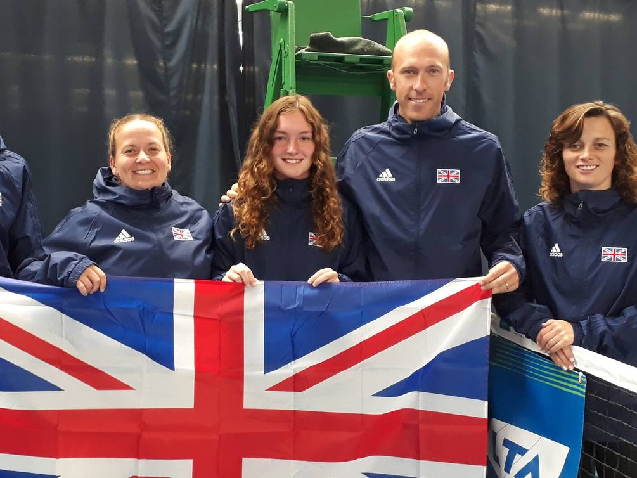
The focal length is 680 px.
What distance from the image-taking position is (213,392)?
7.59 ft

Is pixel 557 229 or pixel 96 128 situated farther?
pixel 96 128

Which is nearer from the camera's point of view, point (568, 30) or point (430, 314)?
point (430, 314)

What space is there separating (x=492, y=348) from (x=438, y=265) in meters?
0.40

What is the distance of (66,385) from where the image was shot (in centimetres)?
226

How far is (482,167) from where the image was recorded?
2.61 metres

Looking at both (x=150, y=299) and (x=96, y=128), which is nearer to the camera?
(x=150, y=299)

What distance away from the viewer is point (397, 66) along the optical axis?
2657 millimetres

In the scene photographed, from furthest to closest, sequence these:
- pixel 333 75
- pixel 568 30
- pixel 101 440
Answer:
pixel 568 30
pixel 333 75
pixel 101 440

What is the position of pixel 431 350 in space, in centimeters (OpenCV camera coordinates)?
(39, 39, 240)

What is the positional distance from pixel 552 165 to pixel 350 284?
0.89 m

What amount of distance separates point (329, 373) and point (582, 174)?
3.71 feet

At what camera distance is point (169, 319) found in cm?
234

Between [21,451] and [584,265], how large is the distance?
6.52ft

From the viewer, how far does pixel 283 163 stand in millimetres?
2491

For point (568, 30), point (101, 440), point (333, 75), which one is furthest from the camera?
point (568, 30)

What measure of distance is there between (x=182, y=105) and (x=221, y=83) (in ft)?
1.00

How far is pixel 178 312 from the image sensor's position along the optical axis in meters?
2.34

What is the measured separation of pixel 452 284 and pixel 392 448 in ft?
1.97

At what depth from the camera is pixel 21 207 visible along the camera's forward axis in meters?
2.56

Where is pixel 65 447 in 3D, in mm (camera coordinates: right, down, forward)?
(-840, 694, 2225)

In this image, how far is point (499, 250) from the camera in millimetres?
2560

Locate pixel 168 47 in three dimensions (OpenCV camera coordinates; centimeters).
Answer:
(-96, -123, 433)
